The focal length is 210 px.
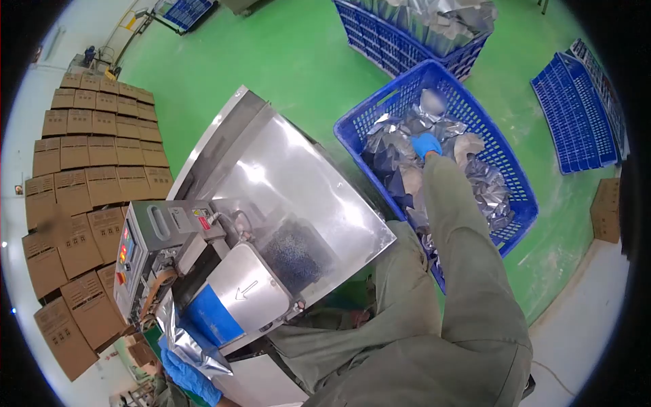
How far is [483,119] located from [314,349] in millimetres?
830

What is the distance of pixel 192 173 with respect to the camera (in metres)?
0.569

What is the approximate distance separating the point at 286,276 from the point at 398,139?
0.541 m

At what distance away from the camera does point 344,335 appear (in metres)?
0.448

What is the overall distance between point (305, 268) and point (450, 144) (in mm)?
580

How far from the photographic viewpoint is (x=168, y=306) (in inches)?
16.11

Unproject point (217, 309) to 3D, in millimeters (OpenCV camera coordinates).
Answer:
(-229, 233, 398)

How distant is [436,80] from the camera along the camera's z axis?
1.686ft

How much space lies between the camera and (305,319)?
64.6 centimetres

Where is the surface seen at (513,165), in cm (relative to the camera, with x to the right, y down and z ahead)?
(60.7, -13.2, 41.7)

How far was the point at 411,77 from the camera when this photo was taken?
49.8cm

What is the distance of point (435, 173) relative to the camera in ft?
1.344

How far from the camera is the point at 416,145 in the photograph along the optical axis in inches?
21.25

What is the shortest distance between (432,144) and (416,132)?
9.15 inches

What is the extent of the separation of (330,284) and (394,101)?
0.590 meters

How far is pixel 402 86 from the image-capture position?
529 millimetres

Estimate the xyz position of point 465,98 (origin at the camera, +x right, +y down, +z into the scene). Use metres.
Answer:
(0.451, -0.333, 0.449)

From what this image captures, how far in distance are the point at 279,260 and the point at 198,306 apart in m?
0.247
